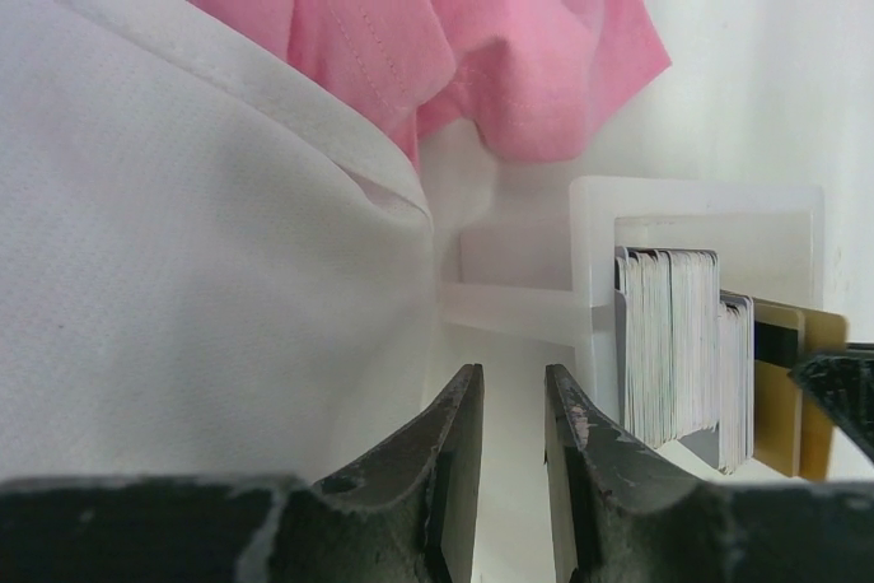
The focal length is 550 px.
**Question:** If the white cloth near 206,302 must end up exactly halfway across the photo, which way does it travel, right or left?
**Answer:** right

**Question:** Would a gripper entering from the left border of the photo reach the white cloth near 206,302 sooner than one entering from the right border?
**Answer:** yes

